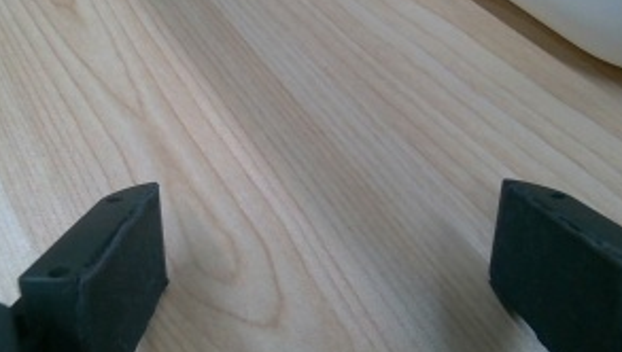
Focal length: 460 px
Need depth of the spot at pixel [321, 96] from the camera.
From where the picture was taken, the spot at pixel [321, 96] is about 130 mm away.
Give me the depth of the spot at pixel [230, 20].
The spot at pixel [230, 20] sits 144 mm from the camera.
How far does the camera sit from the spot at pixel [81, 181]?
The camera is separated from the spot at pixel [81, 181] by 114 mm.
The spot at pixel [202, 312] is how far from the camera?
In camera coordinates, the spot at pixel [202, 312] has a depth of 99 mm.
